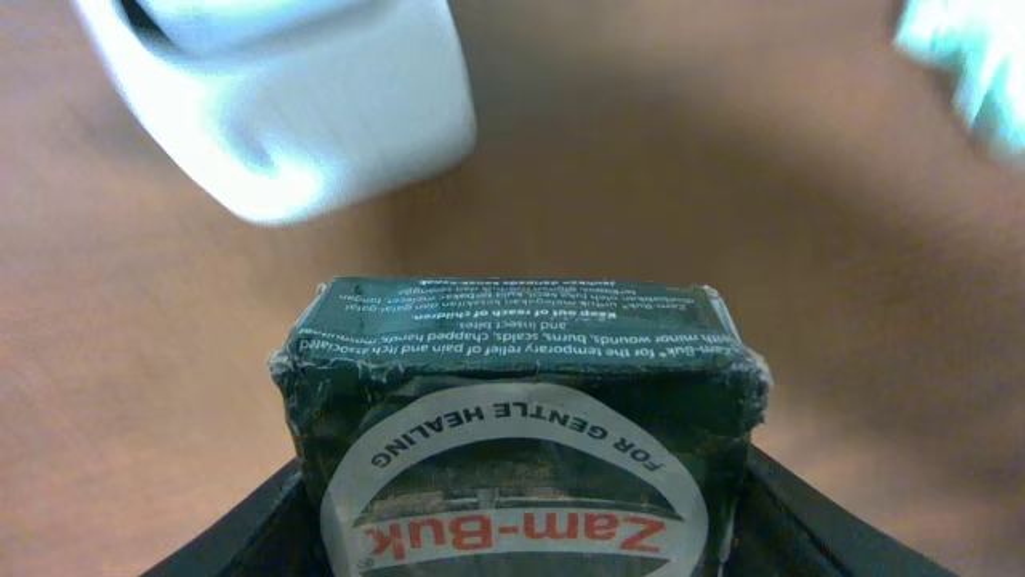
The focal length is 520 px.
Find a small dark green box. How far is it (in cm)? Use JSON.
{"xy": [524, 414], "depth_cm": 6.5}
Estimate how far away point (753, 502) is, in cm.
6.7
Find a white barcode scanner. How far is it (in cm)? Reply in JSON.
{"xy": [300, 98], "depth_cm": 14.3}
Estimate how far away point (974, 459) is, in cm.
18.3
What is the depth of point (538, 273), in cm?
18.9
